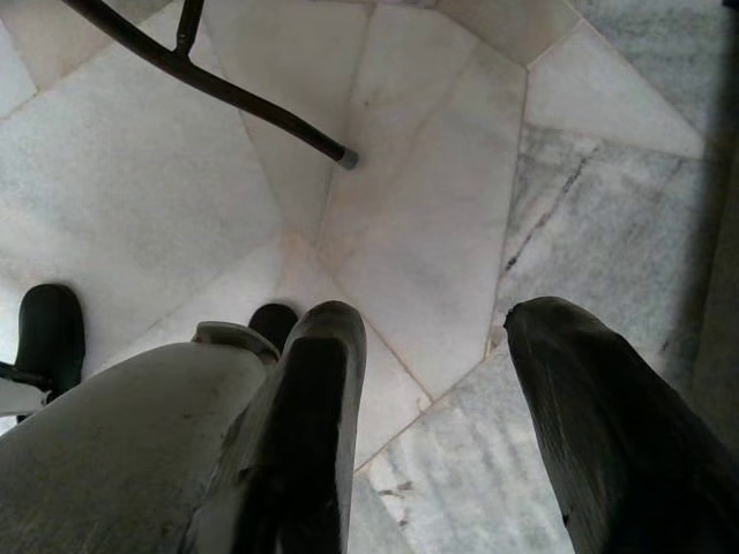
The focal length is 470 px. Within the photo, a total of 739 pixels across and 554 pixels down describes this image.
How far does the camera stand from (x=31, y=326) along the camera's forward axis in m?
0.579

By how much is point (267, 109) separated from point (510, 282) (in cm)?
38.9

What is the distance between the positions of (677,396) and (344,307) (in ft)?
0.191

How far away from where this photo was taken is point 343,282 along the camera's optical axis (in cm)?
62.5

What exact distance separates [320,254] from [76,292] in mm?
315

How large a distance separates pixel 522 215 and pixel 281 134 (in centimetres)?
34.8

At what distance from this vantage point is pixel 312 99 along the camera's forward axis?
0.625 meters

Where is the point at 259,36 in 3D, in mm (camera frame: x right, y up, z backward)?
(-147, 310, -618)

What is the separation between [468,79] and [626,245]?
32.7 cm

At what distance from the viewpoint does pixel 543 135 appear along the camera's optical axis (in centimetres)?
65.6

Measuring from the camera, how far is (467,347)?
640 millimetres

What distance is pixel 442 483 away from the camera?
25.05 inches

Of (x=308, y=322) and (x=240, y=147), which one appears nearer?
(x=308, y=322)

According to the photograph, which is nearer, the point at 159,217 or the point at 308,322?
the point at 308,322

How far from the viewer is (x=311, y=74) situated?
62.5 cm

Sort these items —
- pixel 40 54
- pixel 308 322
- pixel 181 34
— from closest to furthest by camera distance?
1. pixel 308 322
2. pixel 181 34
3. pixel 40 54

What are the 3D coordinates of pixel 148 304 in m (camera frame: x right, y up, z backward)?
(-0.286, -0.044, -0.601)

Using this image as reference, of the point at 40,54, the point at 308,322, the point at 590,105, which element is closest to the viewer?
the point at 308,322

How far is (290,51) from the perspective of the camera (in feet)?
2.042

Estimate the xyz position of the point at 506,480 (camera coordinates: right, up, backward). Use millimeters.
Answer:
(189, -293, -646)

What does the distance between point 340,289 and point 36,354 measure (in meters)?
0.383

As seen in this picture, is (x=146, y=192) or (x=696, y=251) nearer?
(x=146, y=192)

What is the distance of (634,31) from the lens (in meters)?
0.674
